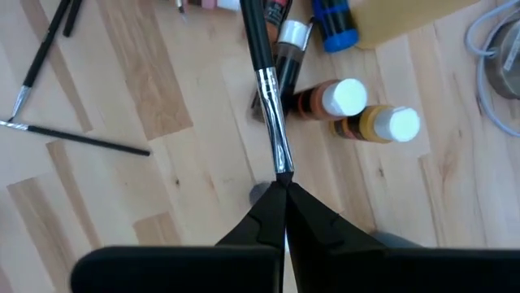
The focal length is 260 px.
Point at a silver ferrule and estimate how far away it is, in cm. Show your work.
Location: (266, 74)
Opposite edges: (264, 68), (283, 172)
Apparent span = sqrt((283 - 264)^2 + (172 - 68)^2) = 106 px
True span: about 4.0 cm
Distance = focal length * true span / apparent span = 260 * 4.0 / 106 = 9.8 cm
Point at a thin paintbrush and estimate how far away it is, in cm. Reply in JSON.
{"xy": [31, 129], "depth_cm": 23.8}
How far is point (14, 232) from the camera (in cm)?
24.6
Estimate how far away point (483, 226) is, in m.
0.351
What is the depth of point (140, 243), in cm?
26.9
